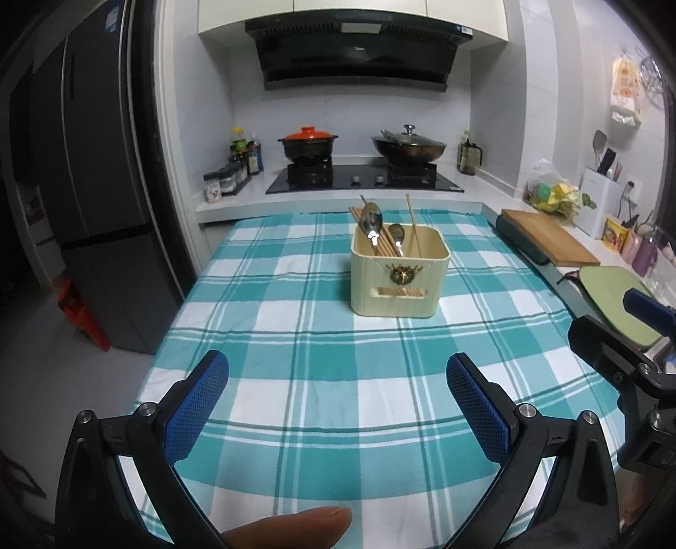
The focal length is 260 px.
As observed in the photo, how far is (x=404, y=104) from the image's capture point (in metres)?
1.079

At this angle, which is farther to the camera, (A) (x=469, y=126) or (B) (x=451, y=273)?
(A) (x=469, y=126)

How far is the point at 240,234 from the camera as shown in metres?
0.750

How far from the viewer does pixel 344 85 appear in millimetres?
1021

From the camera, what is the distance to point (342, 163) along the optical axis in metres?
1.250

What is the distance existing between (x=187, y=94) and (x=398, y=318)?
3.194ft

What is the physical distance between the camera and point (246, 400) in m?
0.326

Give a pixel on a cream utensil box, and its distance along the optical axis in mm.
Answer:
[399, 275], 398 mm

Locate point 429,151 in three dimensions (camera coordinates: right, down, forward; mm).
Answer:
(367, -500, 885)

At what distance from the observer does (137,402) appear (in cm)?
29.7

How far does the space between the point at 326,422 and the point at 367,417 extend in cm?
5.4

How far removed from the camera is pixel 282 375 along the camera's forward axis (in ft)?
1.194

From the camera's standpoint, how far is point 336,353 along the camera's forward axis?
0.398m

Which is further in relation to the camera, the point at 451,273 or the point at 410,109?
the point at 410,109

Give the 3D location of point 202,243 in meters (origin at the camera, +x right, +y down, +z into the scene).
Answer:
(-0.490, -0.133, 0.867)

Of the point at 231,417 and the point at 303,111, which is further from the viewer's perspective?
the point at 303,111

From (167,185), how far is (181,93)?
0.332m

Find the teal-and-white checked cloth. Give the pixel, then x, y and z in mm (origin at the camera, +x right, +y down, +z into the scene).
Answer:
(304, 337), at (-52, 95, 426)

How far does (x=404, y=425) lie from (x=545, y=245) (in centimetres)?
56.4
